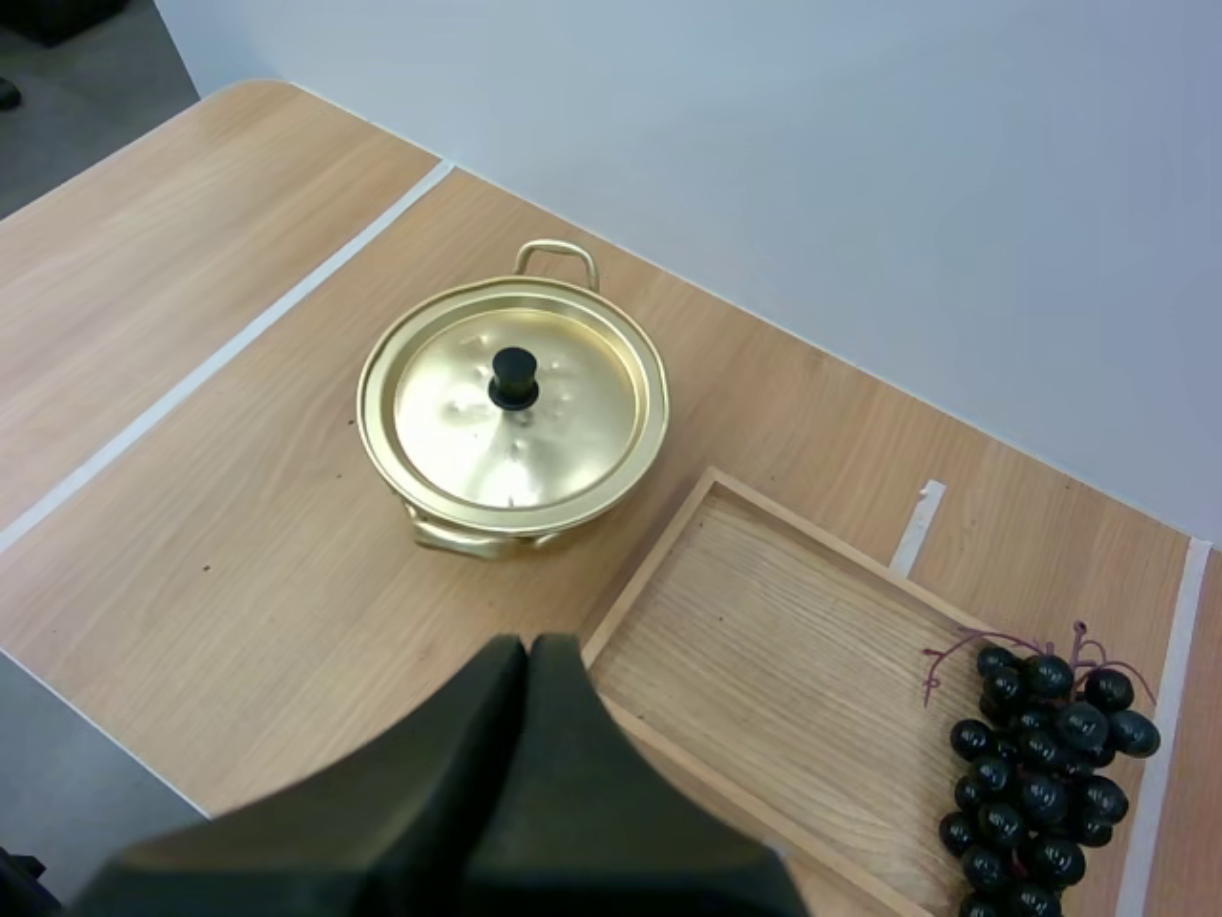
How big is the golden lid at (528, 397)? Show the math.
True size ≈ 16.6 cm
Endpoints: (388, 482), (641, 330)
Apparent size = sqrt((641 - 388)^2 + (482 - 330)^2) = 295 px
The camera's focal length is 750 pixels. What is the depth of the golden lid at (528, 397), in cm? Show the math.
Depth = focal length * true size / apparent size = 750 * 16.6 / 295 = 42.2 cm
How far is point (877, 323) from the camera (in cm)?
49.3
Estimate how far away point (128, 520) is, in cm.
42.9
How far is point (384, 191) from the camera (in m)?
0.583
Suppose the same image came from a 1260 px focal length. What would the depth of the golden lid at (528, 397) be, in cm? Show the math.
Depth = focal length * true size / apparent size = 1260 * 16.6 / 295 = 70.9 cm
